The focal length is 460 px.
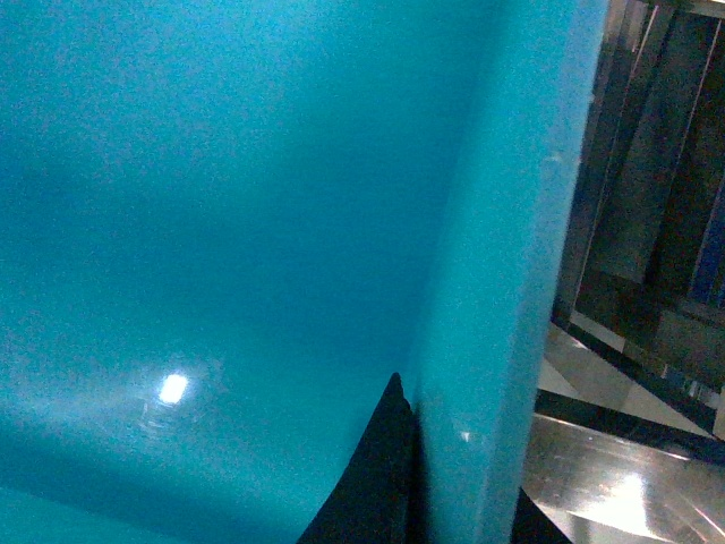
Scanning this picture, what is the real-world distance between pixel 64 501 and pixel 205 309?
83mm

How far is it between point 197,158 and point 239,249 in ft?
0.117

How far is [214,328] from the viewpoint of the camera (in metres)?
0.151

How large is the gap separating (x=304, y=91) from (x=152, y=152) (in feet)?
0.188

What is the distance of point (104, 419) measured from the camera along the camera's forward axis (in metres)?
0.157

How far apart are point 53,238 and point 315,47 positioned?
0.114 metres

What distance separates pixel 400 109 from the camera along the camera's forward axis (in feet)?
0.485

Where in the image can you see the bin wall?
(509, 248)

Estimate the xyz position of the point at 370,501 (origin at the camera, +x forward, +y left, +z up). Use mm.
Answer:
(65, 0, -31)

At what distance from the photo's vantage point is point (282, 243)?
0.496 feet

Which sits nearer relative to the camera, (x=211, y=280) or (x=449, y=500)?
(x=449, y=500)

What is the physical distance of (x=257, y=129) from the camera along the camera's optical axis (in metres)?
0.154

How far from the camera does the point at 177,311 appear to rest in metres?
0.153

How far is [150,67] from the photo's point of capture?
15.7 cm

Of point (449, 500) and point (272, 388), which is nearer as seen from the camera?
point (449, 500)

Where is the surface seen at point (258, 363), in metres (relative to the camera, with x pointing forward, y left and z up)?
(0.149, 0.037, -0.026)

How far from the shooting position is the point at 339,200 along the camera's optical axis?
149 millimetres
